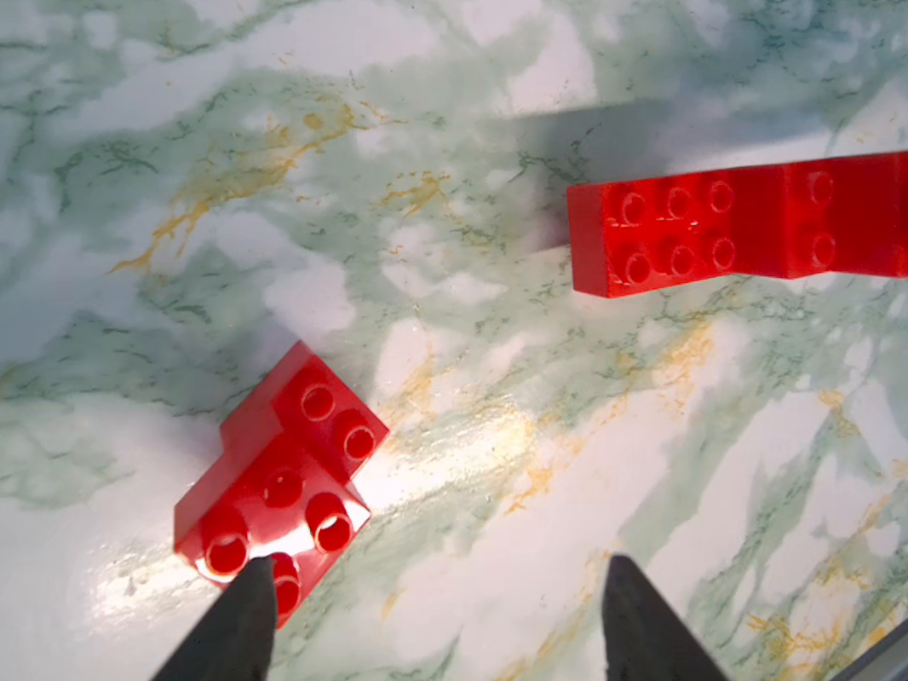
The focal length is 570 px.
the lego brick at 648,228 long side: 0.049 m.
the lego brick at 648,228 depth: 0.171 m.
